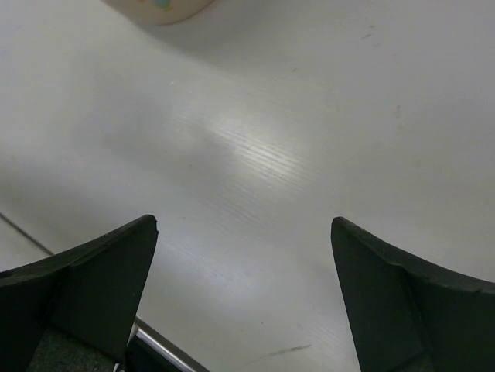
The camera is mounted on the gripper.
Q1. Tool tip moves 0.6 metres along its heading. Still short of the bottle located at (151, 12) afterwards? Return a boolean.
A1. false

Q2. From the jaws, how far left or right is the bottle located at (151, 12)?
A2. left: 0.116 metres

